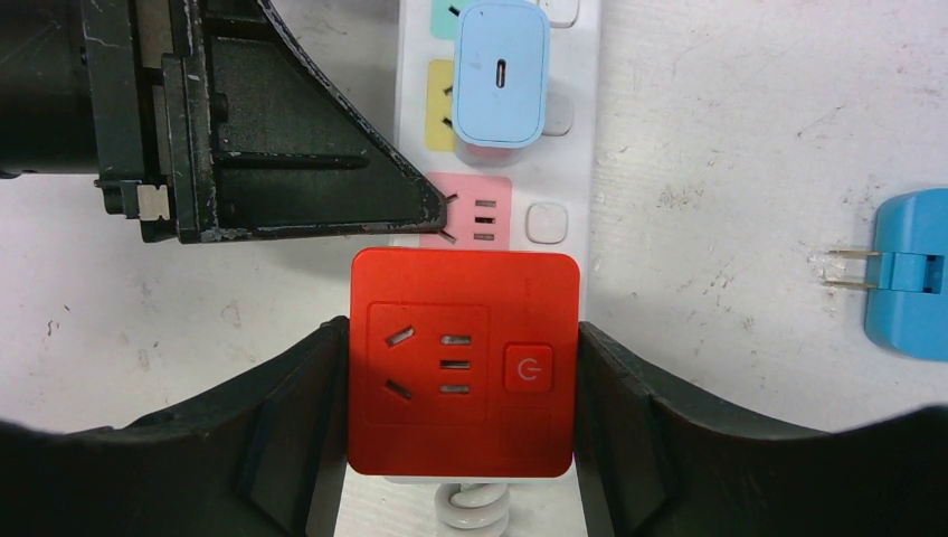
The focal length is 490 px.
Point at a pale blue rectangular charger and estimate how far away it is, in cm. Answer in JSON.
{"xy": [502, 47], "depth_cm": 13.9}
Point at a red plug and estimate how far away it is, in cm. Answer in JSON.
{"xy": [465, 330], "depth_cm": 12.3}
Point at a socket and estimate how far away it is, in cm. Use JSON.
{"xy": [479, 195], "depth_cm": 18.3}
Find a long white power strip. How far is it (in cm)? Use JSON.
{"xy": [538, 189], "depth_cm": 18.4}
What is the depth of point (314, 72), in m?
0.147
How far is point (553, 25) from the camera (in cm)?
18.2
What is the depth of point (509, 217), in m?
0.184
